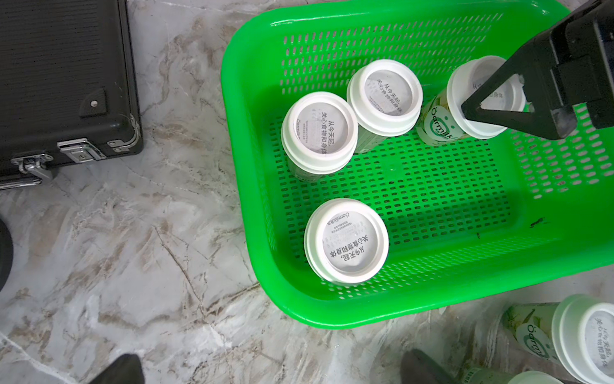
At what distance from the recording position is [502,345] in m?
0.332

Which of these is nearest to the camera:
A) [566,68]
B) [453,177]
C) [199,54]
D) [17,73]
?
[566,68]

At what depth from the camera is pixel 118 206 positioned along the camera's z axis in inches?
10.90

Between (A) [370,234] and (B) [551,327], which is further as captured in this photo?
(B) [551,327]

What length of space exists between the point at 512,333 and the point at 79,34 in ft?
1.760

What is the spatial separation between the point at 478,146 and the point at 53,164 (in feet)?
1.609

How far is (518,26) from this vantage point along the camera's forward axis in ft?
1.103

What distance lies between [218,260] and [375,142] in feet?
0.667

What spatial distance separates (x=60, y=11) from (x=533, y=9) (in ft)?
1.564

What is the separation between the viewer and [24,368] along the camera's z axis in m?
0.222

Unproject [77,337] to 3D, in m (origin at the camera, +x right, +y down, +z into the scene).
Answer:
(-0.225, 0.133, 0.238)

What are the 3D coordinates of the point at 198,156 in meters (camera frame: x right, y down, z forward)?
(-0.127, -0.038, 0.309)

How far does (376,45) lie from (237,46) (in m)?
0.149

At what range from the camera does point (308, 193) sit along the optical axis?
1.047ft

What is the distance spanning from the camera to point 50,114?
22.9 centimetres

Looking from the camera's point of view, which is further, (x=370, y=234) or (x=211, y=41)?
(x=211, y=41)

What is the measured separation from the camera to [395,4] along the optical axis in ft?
0.938

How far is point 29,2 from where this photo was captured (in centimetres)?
25.2

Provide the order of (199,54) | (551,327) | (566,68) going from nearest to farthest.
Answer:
(566,68), (551,327), (199,54)

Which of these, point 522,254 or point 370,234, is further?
point 522,254

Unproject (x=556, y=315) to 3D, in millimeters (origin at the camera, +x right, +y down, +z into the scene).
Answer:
(225, 107, 283)

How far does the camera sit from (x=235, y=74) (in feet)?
0.776

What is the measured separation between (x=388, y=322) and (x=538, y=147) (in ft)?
0.828
